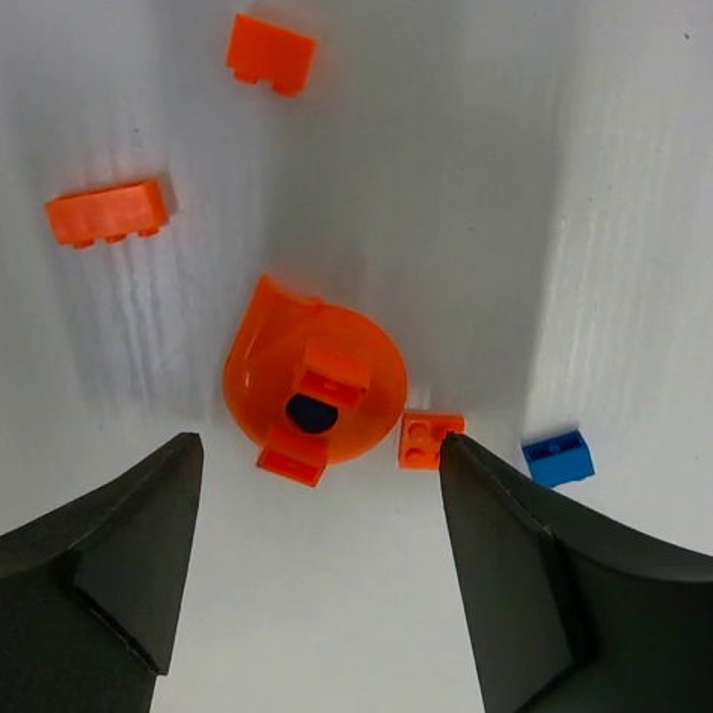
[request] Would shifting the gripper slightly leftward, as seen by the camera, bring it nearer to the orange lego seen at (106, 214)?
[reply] yes
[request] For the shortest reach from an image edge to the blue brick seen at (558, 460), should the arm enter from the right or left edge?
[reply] right
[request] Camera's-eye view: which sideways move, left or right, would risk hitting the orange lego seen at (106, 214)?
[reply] left
